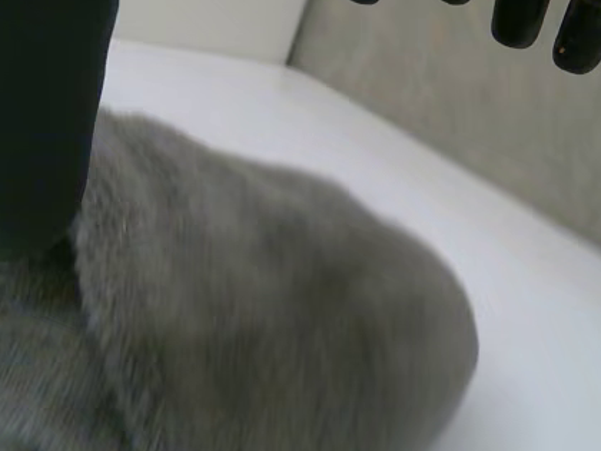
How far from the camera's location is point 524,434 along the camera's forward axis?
379 mm

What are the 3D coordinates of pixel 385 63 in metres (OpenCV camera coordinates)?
(0.128, -0.242, 0.827)

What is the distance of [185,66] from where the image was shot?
2.501 ft

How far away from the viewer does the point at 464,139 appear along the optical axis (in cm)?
74.5

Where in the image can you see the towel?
(249, 360)

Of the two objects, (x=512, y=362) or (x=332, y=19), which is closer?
(x=512, y=362)

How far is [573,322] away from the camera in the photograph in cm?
51.0

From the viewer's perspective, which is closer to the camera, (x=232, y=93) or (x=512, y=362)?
(x=512, y=362)

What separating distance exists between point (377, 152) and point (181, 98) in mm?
250

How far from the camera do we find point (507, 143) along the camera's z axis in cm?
70.4

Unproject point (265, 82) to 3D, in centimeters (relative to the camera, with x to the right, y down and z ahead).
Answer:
(-4.9, -20.3, 79.9)

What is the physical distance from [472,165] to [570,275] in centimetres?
21.6

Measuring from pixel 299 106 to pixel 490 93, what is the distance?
9.94 inches

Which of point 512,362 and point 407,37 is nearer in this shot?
point 512,362

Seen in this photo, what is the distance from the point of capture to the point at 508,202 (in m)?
0.685

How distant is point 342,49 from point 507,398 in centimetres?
63.1

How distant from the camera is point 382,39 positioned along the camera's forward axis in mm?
825

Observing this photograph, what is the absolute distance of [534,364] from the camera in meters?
0.449
